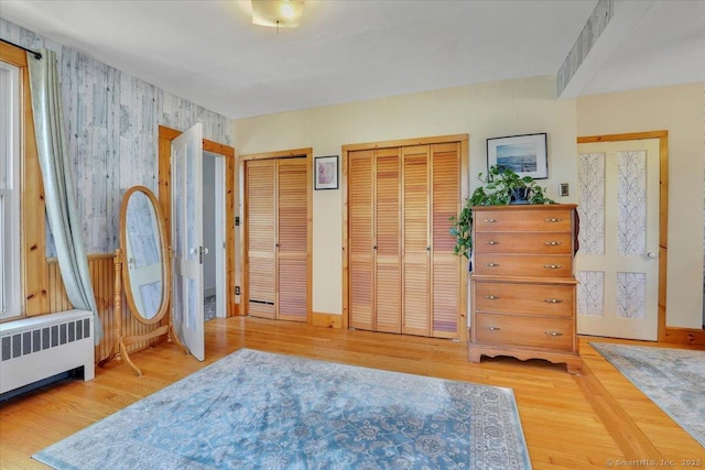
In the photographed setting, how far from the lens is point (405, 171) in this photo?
337 centimetres

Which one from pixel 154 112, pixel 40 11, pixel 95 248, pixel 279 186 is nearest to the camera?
pixel 40 11

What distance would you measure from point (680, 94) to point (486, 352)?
9.93ft

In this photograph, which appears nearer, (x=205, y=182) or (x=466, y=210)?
(x=466, y=210)

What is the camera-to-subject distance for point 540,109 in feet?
9.64

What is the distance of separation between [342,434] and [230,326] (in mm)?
2367

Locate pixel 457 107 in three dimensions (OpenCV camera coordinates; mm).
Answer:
(1026, -1247, 3168)

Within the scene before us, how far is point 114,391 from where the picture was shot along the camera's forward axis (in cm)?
223

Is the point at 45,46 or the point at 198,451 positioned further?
the point at 45,46

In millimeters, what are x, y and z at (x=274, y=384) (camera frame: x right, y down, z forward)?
(-550, 1061, 2299)

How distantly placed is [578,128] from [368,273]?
259 centimetres

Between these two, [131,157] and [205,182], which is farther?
[205,182]

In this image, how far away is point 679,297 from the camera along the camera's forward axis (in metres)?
3.05

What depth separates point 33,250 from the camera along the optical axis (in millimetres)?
2260

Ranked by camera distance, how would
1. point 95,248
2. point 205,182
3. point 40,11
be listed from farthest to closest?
point 205,182, point 95,248, point 40,11

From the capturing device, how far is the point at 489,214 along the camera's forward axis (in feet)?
8.69

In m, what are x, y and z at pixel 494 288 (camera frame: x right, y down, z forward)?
(1.15, 0.44, 2.63)

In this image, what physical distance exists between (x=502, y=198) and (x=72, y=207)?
10.8 ft

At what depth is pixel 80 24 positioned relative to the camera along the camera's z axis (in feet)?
7.08

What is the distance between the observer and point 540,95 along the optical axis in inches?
116

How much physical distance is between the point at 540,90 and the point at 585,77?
537 millimetres

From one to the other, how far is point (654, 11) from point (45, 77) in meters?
3.95

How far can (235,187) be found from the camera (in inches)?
162
